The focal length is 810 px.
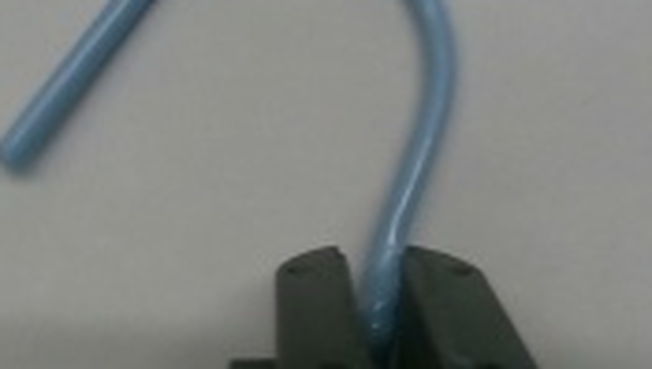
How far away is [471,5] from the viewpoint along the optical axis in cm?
12.1

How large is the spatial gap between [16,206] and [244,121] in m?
0.035

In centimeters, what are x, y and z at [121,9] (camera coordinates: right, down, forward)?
(-3.0, -2.5, 12.0)

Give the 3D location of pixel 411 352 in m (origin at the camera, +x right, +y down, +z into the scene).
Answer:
(0.009, 0.018, 0.086)

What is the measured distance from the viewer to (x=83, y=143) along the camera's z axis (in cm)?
11.7

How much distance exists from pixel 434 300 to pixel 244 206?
0.038 meters

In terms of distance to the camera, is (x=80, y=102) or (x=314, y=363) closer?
(x=314, y=363)

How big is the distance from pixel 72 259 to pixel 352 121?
0.045 m

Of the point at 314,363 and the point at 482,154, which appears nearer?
the point at 314,363

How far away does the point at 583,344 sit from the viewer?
11.2 cm

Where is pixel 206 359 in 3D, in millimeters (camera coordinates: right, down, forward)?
(-17, 25, 112)

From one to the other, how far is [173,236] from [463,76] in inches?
1.86

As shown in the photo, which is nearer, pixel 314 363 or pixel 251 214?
pixel 314 363

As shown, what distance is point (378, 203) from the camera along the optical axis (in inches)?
4.56

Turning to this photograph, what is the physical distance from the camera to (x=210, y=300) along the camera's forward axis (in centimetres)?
11.3

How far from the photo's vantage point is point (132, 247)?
0.115 meters

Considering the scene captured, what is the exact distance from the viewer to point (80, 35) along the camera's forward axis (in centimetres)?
12.0

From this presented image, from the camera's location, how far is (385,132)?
117 mm

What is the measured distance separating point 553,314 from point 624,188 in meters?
0.020

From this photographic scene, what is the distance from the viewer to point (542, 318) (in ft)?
0.369

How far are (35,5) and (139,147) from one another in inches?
1.04
